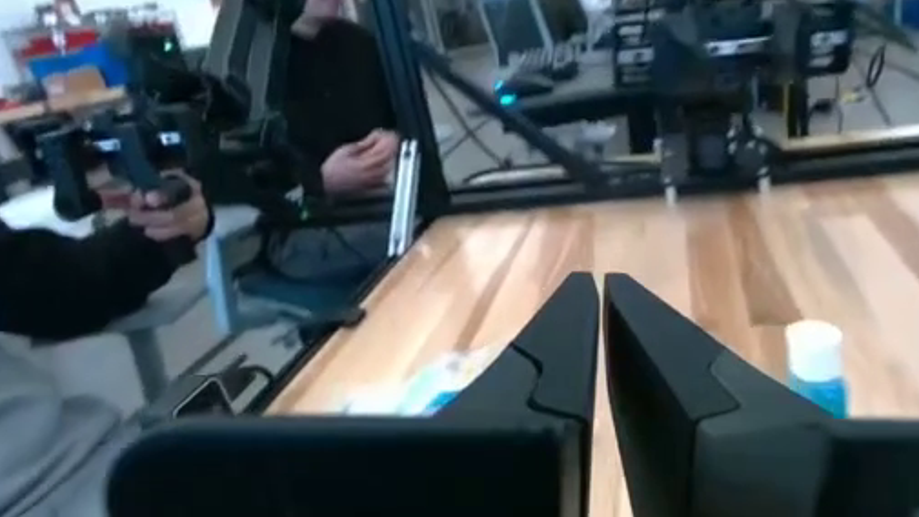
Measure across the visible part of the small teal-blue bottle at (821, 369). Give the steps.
Real size ≈ 2.3 cm
Opposite edges: (788, 371), (840, 368)
Size in the image = √((840 − 788)² + (371 − 368)²) = 52 px
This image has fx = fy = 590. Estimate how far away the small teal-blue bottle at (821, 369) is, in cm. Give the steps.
Distance = focal length × real size / size in the image = 590 × 2.3 / 52 = 26.1 cm
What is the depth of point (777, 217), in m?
0.61
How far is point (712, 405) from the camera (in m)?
0.06
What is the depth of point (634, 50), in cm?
47.4
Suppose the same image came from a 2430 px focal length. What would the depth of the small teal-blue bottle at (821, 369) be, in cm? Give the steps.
Distance = focal length × real size / size in the image = 2430 × 2.3 / 52 = 107.5 cm
